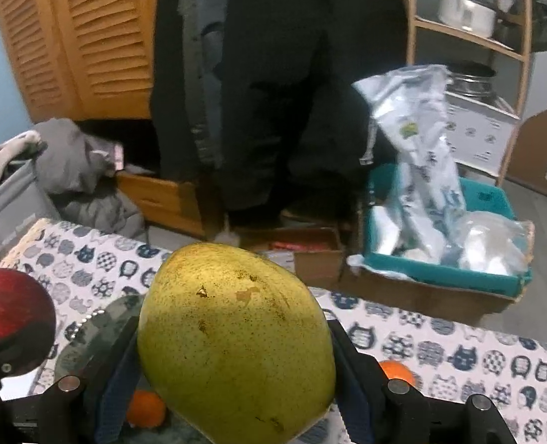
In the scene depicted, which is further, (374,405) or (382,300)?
(382,300)

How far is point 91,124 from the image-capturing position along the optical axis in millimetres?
887

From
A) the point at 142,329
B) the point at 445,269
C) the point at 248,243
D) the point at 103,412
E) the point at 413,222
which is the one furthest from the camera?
the point at 248,243

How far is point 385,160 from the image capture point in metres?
0.640

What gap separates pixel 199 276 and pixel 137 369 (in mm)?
40

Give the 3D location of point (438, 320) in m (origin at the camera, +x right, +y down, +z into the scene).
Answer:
(0.219, 0.122, 0.348)

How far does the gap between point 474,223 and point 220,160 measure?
0.499m

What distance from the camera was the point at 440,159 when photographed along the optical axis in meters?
0.550

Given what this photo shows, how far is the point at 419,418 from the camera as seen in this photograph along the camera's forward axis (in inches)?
2.38

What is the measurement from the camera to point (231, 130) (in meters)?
0.527

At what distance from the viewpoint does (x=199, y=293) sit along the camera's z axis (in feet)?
0.284

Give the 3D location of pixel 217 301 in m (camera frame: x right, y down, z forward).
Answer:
(-0.016, 0.022, 0.085)

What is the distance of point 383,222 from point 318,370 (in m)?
0.530

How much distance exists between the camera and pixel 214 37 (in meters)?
0.460

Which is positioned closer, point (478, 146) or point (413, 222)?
point (413, 222)

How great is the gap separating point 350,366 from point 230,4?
52.9 centimetres

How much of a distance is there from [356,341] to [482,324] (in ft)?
1.347

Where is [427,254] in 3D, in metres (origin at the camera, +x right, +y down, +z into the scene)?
(0.280, 0.052, 0.508)

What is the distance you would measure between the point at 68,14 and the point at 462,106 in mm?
989

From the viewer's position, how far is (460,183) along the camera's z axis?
2.024 feet

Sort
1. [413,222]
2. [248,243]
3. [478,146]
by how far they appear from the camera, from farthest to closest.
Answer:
[248,243]
[478,146]
[413,222]

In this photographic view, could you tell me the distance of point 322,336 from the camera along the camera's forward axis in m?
0.091

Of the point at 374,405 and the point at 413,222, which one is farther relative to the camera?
the point at 413,222
